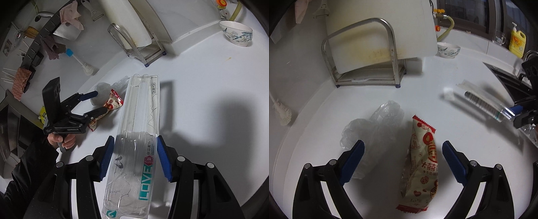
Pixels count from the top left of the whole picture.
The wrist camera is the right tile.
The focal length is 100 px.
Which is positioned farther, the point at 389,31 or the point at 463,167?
the point at 389,31

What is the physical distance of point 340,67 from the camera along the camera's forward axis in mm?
234

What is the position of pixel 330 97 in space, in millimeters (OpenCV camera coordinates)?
(-217, -47, 251)

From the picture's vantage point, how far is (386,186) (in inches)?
4.25

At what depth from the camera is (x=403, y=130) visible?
0.164 m

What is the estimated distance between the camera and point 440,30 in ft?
1.223

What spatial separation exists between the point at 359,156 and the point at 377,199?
67mm

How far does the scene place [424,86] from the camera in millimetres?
241

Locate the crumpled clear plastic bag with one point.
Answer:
[373, 124]

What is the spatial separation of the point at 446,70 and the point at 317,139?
1.313 feet

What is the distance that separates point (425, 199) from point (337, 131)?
7.27 inches

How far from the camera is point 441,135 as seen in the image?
0.152 m

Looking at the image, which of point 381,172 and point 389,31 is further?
point 389,31

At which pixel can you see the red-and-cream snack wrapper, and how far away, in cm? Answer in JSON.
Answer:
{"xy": [420, 165], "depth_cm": 10.2}

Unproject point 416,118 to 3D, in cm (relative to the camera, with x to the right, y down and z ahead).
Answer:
(1.7, 0.7, 13.4)

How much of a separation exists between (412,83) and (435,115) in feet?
0.375

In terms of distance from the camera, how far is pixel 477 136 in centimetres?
14.0

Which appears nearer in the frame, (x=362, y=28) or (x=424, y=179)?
(x=424, y=179)

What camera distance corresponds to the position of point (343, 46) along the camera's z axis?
7.41 inches
